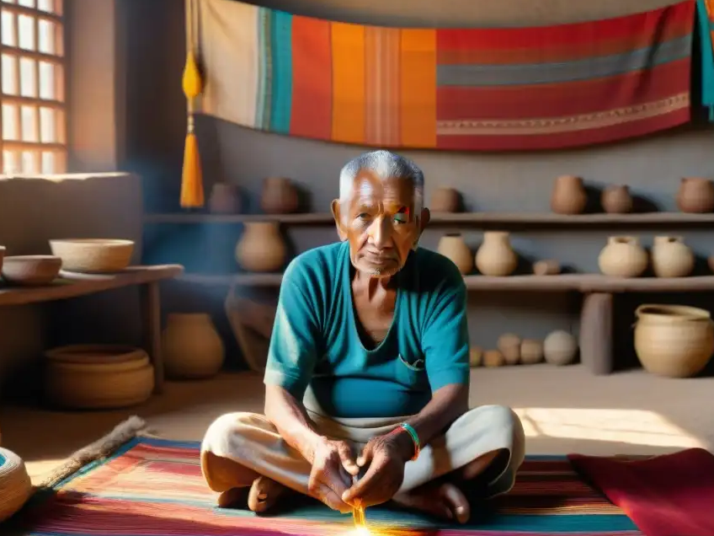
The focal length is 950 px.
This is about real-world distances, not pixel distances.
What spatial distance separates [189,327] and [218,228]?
2.83ft

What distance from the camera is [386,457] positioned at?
7.63ft

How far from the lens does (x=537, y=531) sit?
8.39 ft

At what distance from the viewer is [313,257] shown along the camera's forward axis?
9.21 feet

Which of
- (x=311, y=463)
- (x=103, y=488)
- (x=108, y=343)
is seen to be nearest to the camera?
(x=311, y=463)

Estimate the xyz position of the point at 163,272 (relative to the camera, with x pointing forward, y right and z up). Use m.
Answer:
(4.73, -0.96, -0.02)

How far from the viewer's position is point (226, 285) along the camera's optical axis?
215 inches

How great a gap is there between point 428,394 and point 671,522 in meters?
0.76

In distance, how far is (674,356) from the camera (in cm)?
513

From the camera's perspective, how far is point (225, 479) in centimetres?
270

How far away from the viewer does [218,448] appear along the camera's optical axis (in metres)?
2.60

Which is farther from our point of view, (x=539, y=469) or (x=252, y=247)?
(x=252, y=247)

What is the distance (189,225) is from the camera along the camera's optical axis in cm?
582

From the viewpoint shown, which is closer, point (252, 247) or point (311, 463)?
point (311, 463)

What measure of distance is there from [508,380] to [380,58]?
79.0 inches

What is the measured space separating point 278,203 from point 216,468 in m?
3.11

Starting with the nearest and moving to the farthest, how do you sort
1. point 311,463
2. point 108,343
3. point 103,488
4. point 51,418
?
point 311,463 < point 103,488 < point 51,418 < point 108,343

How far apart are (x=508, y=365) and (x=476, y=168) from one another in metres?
1.21

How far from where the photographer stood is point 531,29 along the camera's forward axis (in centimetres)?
555

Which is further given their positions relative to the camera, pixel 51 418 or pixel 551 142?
pixel 551 142

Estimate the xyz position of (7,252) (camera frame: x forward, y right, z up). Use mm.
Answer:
(4354, -1596, 71)

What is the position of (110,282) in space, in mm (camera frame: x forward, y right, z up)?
(4215, -1091, -65)

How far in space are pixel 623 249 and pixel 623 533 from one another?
10.1 feet
